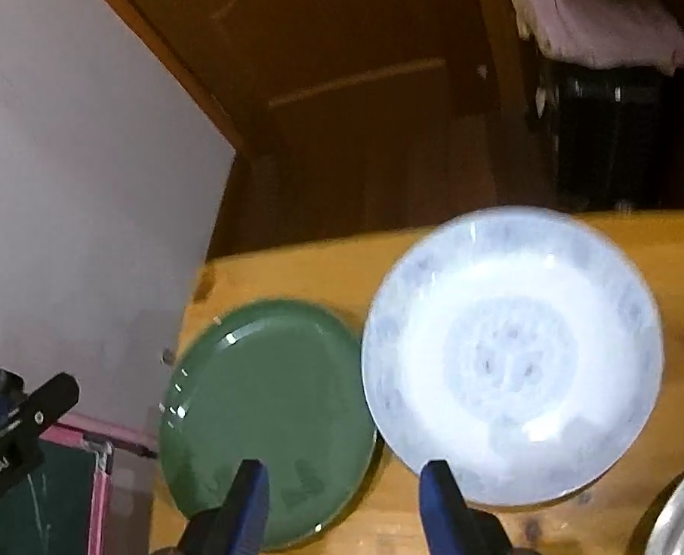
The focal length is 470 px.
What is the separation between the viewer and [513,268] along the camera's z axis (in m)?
0.282

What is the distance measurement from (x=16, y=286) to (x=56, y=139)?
1.085 feet

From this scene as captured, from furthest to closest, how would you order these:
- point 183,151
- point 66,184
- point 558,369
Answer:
point 183,151 → point 66,184 → point 558,369

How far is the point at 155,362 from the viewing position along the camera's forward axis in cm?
104.1

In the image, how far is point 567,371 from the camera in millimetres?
243

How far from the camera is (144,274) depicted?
1.046 m

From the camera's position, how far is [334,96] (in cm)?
128.0

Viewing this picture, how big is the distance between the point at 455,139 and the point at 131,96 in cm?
88.2

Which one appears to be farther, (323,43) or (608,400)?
(323,43)

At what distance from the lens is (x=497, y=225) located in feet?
0.933

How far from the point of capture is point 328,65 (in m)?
1.194

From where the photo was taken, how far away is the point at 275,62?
118.6 cm

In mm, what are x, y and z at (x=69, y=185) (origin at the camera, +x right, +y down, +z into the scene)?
(-576, -219, 850)

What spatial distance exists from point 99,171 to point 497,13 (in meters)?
1.007

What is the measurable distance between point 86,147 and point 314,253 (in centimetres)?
82.4

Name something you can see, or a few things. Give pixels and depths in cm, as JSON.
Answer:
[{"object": "green plate", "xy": [259, 406], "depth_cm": 31.1}]

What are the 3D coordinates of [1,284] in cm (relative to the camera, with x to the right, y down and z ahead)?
(-62.1, -1.4, 67.9)

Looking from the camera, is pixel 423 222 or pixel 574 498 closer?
pixel 574 498
